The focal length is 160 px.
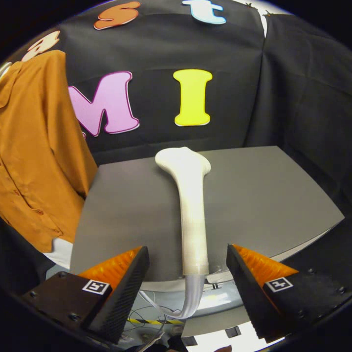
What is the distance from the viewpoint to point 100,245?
0.704 feet

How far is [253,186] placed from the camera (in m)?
0.303

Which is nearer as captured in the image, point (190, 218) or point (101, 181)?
point (190, 218)

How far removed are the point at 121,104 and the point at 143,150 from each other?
0.273 m

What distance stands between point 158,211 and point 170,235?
0.058 meters

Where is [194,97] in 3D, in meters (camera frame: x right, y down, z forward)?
(0.073, -0.395, 0.615)

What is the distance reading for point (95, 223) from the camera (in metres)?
0.251

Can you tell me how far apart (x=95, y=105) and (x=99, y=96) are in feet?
0.152

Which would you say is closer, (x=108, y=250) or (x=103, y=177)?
(x=108, y=250)

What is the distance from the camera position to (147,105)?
1.974 feet

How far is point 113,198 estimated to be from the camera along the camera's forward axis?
30.3cm

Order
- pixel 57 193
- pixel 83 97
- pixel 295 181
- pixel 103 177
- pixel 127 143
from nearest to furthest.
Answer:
1. pixel 57 193
2. pixel 295 181
3. pixel 103 177
4. pixel 83 97
5. pixel 127 143

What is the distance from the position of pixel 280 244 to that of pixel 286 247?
0.044 ft

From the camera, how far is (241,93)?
24.88 inches

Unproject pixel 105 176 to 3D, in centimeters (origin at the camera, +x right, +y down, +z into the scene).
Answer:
(-17.5, -0.1, 37.0)

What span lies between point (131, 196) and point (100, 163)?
0.528 meters

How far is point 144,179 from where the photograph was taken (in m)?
0.347

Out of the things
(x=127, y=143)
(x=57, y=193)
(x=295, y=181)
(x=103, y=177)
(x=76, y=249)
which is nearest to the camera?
(x=76, y=249)

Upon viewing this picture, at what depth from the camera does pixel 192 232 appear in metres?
0.193

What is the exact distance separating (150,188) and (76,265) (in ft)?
0.728

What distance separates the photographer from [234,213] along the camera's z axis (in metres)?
0.252

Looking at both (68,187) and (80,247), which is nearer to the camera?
(80,247)

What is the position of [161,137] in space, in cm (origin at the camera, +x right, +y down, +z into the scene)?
(-6.7, -20.5, 72.7)
